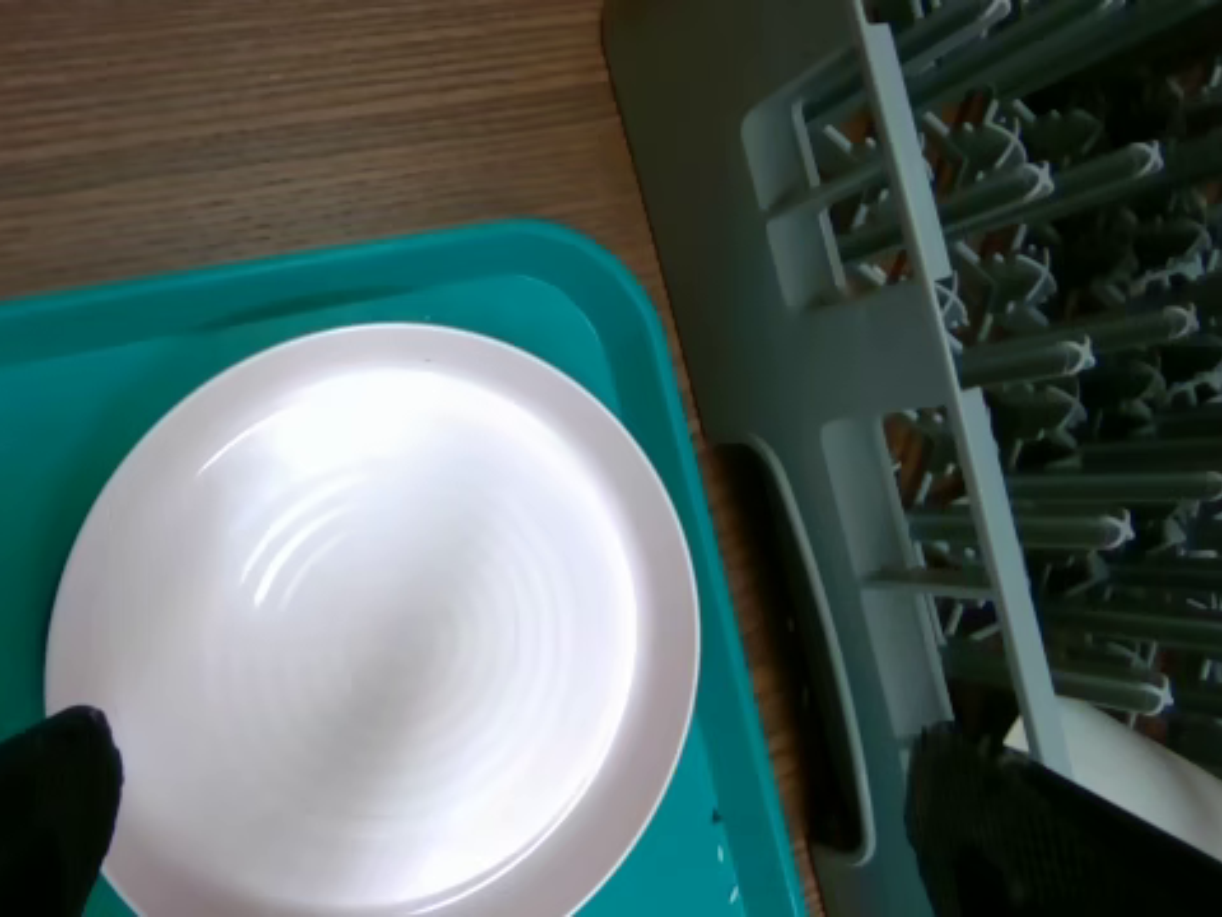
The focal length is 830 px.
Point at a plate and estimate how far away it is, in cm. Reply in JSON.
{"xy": [375, 627], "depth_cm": 24.7}
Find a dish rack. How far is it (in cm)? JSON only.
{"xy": [986, 192], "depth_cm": 24.4}
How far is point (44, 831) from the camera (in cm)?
8.1
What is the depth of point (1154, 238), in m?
0.360
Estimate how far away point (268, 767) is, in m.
0.232
